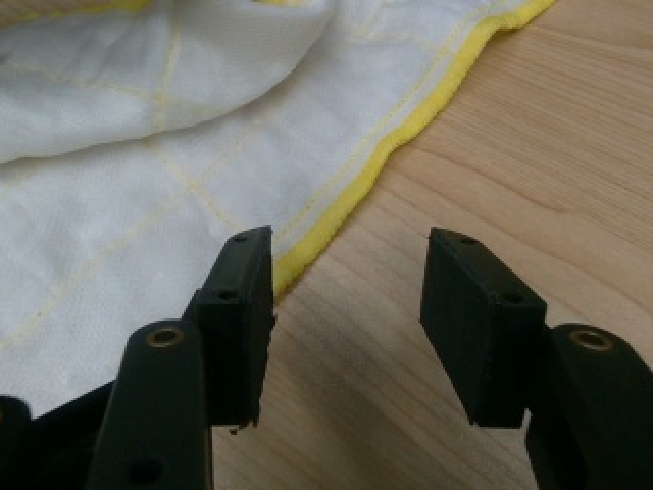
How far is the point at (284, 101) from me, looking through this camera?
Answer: 15.5 cm
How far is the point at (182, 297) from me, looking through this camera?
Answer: 12.1 cm
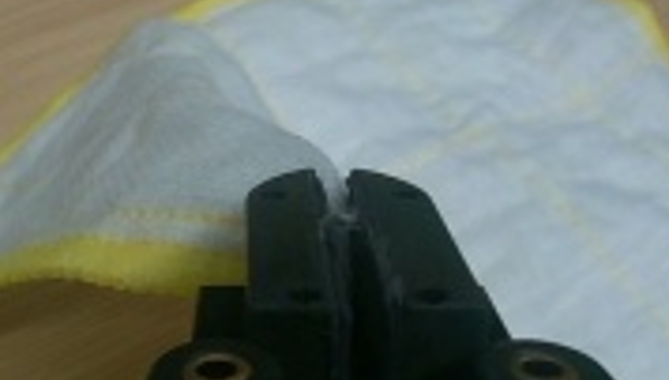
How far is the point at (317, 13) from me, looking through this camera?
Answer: 26.1 cm
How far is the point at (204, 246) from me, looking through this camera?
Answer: 12.6 cm
